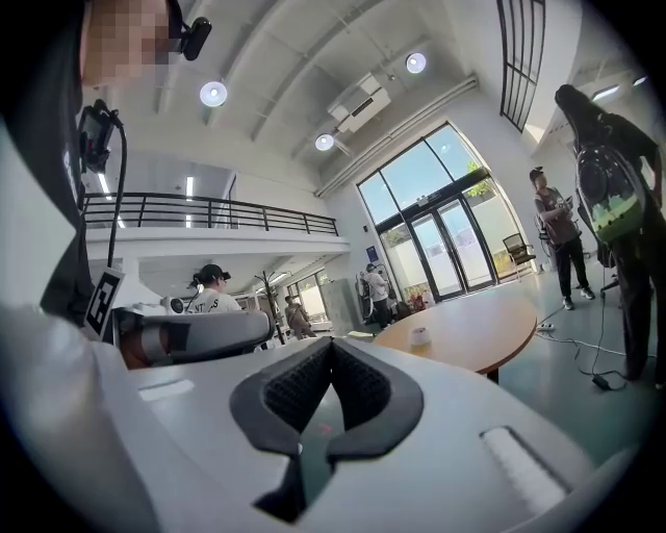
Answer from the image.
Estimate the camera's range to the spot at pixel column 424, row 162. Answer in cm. 352.2 centimeters.
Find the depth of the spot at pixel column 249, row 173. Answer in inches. 144.8 inches.
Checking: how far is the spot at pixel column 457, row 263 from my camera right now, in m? 3.185 meters.
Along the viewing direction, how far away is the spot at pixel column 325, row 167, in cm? 519.0 centimeters.
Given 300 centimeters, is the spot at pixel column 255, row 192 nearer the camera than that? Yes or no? No.
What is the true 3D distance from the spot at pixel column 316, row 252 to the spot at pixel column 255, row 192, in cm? 225.2 centimeters.
